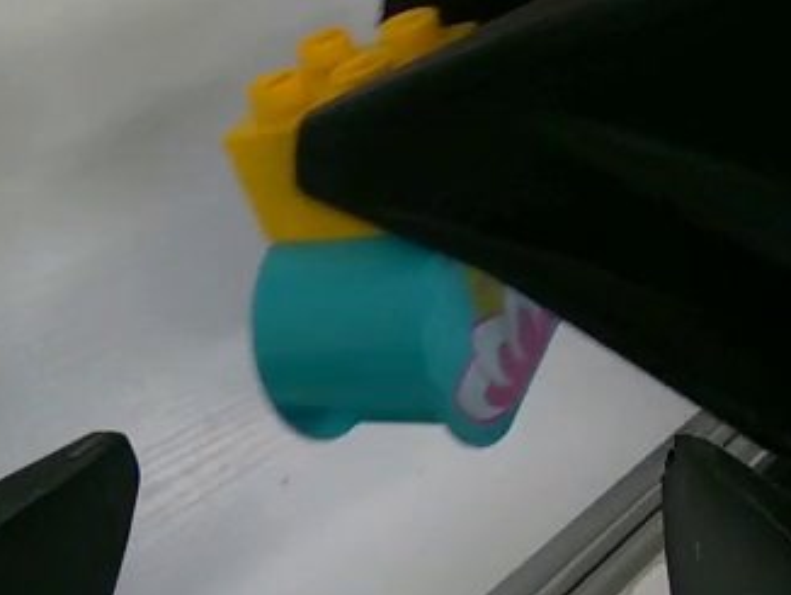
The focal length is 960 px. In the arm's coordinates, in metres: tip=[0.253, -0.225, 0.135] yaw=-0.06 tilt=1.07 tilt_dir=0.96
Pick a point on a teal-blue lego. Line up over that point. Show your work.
Teal-blue lego: pixel (360, 321)
Where the gripper would land: (56, 407)
Offset right in the picture: about -0.011 m (measured in the arm's xy plane; from this camera angle, the point appears right of the landing spot)
Offset up in the picture: about 0.022 m
Picture right, in the arm's axes = (cos(yaw), sin(yaw)) = (cos(-0.06), sin(-0.06)) = (0.998, -0.060)
Picture up, in the arm's axes = (-sin(yaw), cos(yaw)) = (0.060, 0.998)
Move = offset right * picture right + offset up * picture up = -0.011 * (0.998, -0.060) + 0.022 * (0.060, 0.998) = (-0.010, 0.023) m
New position = tip + move = (0.253, -0.225) + (-0.010, 0.023) = (0.243, -0.202) m
Length of the move = sqrt((-0.010)^2 + 0.023^2) = 0.025 m
Lined up to begin with (within 0.02 m)? 0.025 >= 0.02, so no
